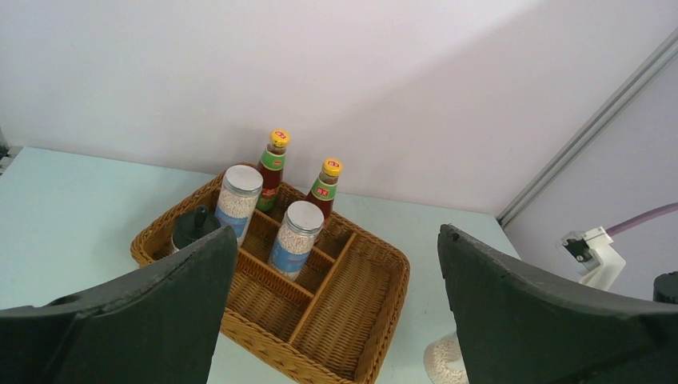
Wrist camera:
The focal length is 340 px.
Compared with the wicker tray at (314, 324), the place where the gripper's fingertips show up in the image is higher.
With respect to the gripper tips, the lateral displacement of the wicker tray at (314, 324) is 4.1 centimeters to the left.
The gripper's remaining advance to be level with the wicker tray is 10.8 centimeters.
